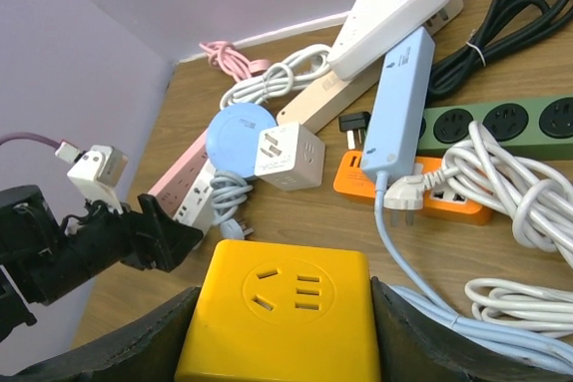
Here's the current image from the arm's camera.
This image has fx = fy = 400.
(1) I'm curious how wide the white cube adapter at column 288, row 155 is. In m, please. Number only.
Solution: 0.081
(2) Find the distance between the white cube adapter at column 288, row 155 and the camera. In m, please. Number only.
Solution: 0.442
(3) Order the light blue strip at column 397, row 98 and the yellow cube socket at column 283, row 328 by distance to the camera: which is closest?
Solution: yellow cube socket
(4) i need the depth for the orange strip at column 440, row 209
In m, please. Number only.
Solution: 0.353
